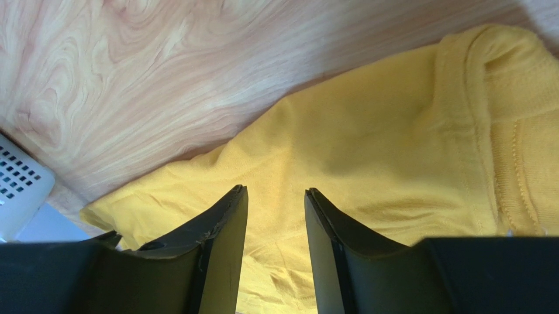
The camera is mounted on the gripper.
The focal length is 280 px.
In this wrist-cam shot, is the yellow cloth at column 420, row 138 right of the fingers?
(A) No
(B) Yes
B
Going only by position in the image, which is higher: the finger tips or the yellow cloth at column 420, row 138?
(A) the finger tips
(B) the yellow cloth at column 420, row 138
B
